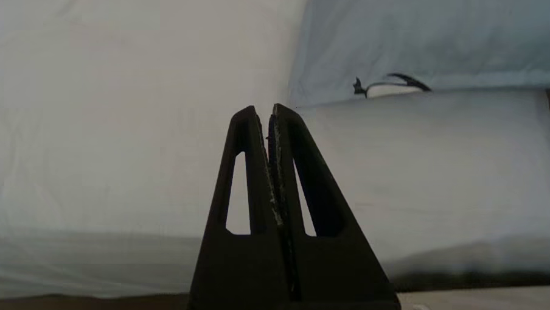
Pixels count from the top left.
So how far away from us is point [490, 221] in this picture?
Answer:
0.457 m
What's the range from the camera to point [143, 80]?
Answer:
0.502 m
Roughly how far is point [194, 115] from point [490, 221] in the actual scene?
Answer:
0.358 m
